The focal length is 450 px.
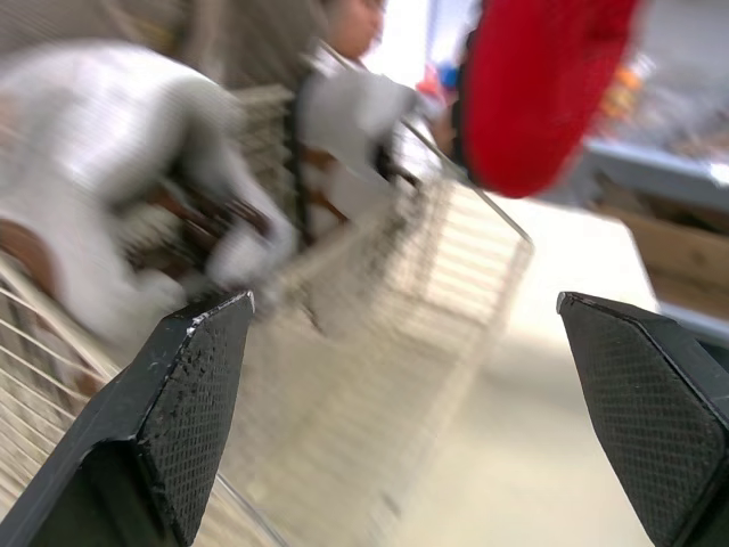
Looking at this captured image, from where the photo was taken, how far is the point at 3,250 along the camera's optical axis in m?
0.11

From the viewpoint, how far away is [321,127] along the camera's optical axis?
228 millimetres

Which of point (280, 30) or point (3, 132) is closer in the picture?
point (3, 132)

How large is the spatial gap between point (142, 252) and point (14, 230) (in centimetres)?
2.9

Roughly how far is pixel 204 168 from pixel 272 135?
12.4 cm

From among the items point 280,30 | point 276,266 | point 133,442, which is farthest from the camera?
point 280,30

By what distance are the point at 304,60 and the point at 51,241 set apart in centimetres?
18.0

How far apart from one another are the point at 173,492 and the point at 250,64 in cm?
22.5

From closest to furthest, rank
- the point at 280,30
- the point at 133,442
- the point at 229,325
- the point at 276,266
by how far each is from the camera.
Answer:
the point at 133,442
the point at 229,325
the point at 276,266
the point at 280,30

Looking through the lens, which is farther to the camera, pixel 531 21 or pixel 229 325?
pixel 531 21

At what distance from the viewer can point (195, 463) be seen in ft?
0.23

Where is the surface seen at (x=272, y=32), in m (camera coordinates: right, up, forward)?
(-0.048, 0.123, 0.227)

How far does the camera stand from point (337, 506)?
241mm

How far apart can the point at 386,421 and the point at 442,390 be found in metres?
0.05

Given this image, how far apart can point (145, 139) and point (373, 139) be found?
0.14 m

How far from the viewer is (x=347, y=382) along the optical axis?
0.32 meters

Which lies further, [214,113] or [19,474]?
[19,474]

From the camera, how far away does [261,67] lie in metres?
0.23

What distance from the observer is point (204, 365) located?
74 mm

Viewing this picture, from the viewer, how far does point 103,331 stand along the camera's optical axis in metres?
0.11

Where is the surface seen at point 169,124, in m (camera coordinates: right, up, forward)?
(-0.048, 0.036, 0.107)

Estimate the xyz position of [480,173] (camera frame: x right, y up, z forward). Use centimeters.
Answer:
(4.2, 3.7, 16.6)

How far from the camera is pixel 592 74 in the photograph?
5.95 inches
